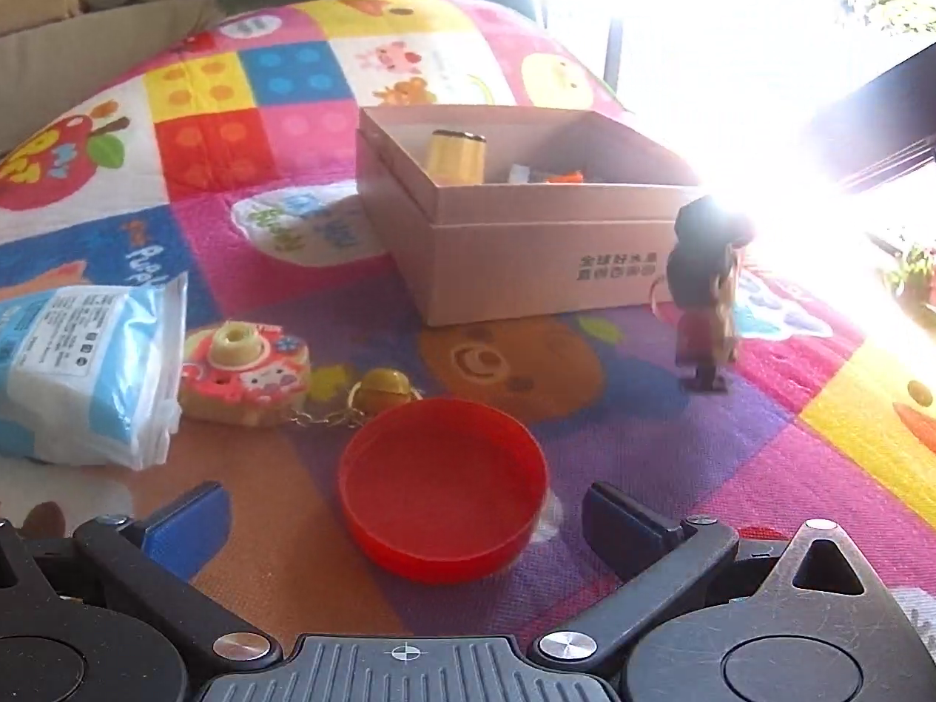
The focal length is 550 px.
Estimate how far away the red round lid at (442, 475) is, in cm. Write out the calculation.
True size ≈ 5.7 cm
Edge pixels: (442, 397), (442, 584)
Apparent size = 584 - 397 = 187 px
Depth = focal length * true size / apparent size = 550 * 5.7 / 187 = 16.8 cm
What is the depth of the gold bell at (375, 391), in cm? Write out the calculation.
True size ≈ 2.5 cm
Edge pixels: (347, 403), (408, 378)
Apparent size = sqrt((408 - 347)^2 + (403 - 378)^2) = 66 px
Depth = focal length * true size / apparent size = 550 * 2.5 / 66 = 20.8 cm
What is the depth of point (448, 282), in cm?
24.4
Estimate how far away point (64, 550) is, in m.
0.083
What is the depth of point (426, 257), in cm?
24.3
